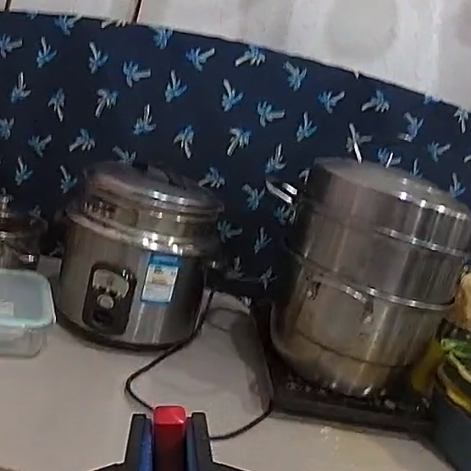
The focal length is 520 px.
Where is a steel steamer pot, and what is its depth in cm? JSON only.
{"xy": [375, 273], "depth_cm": 67.6}
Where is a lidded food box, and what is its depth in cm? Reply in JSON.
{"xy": [2, 311], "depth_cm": 71.0}
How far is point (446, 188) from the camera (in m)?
0.986
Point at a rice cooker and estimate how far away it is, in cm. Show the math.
Position in the image: (138, 260)
Opposite edges: (64, 242), (206, 276)
Size in the image = sqrt((206 - 64)^2 + (276 - 242)^2) = 146 px
True size ≈ 22.8 cm
Depth = focal length * true size / size in the image = 520 * 22.8 / 146 = 81.2 cm
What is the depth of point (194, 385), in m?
0.773
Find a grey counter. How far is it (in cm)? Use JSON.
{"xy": [83, 412], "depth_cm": 65.0}
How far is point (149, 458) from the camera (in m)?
0.109
